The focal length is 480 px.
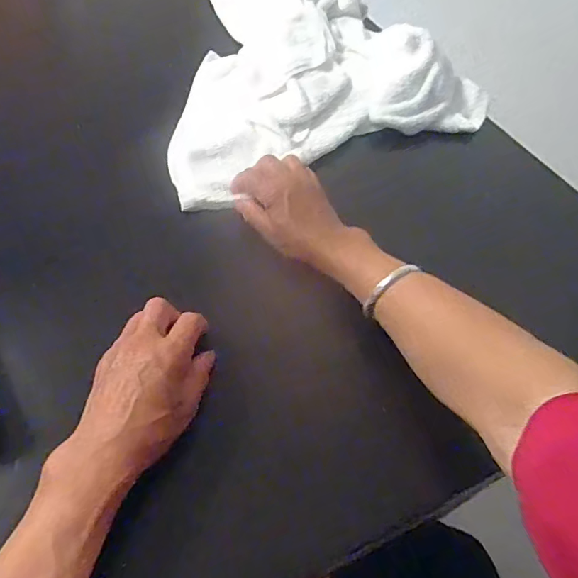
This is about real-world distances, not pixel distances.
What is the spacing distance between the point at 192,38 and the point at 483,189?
2029 mm

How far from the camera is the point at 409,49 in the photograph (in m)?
0.619

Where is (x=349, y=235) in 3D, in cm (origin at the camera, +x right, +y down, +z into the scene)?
(5.5, -4.9, 44.1)

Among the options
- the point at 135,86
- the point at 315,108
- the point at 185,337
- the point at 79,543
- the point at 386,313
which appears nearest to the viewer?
the point at 79,543

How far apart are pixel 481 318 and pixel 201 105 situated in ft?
1.378

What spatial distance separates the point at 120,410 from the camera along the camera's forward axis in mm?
310

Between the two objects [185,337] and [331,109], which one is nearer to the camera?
[185,337]

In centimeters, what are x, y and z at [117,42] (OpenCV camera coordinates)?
(-84.1, -121.1, 220.4)

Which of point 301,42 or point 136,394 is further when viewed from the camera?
point 301,42

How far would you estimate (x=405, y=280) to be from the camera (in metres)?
0.391

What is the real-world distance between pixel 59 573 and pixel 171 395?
0.372 feet

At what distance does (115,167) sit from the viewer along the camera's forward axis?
2308 mm

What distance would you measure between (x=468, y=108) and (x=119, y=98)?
2.128 metres

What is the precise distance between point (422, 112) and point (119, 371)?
18.80 inches

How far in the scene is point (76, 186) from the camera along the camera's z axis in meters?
2.274

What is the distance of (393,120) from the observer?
1.940 ft

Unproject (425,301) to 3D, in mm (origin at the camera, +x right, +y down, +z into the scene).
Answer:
(100, 8, 369)

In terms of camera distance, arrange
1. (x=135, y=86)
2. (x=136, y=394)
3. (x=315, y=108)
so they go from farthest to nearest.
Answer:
1. (x=135, y=86)
2. (x=315, y=108)
3. (x=136, y=394)

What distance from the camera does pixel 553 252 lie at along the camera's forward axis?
58.3 centimetres

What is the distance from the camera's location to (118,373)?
328 mm

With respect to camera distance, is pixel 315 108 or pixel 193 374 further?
pixel 315 108

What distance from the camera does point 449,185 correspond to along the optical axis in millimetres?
642

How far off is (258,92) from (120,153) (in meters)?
1.932
